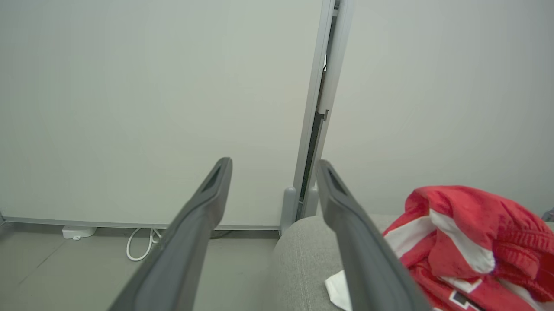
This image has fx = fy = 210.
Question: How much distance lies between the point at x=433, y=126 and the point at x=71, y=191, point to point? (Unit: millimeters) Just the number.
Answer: 1134

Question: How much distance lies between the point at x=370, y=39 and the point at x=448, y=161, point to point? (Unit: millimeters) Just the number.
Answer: 511

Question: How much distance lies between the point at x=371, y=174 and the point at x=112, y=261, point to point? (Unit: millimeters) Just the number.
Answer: 871

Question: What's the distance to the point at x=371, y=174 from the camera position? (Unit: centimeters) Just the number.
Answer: 70.7

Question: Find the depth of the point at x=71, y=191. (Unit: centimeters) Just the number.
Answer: 61.5

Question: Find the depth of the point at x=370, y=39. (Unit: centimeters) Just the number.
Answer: 53.6

